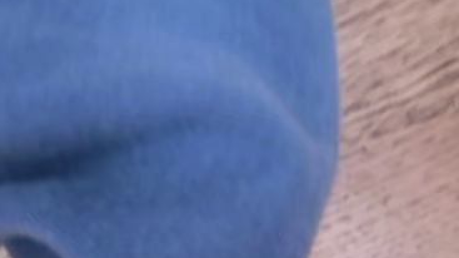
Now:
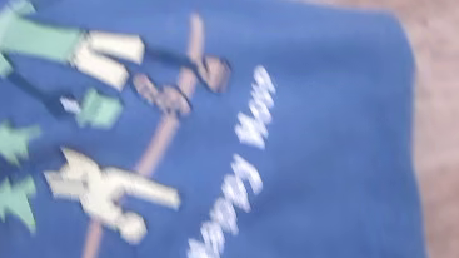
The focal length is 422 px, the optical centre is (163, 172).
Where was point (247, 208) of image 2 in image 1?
moved
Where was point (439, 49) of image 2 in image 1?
out of view
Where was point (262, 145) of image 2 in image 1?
moved
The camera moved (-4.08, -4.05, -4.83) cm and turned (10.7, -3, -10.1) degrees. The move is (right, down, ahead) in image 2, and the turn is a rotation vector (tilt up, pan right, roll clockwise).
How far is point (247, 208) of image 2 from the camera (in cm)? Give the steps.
In image 1: it moved, so can't triangulate
Depth ≈ 17.3 cm
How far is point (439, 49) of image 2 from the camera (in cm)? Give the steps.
In image 1: out of view, so can't triangulate
Depth ≈ 21.2 cm
